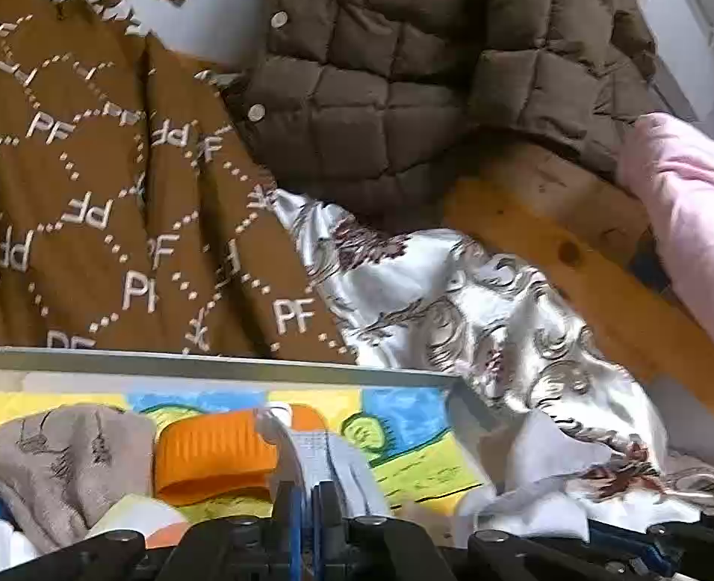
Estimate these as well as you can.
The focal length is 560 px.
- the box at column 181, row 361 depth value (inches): 12.9
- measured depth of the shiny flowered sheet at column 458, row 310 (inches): 19.1
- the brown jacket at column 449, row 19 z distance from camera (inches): 24.8
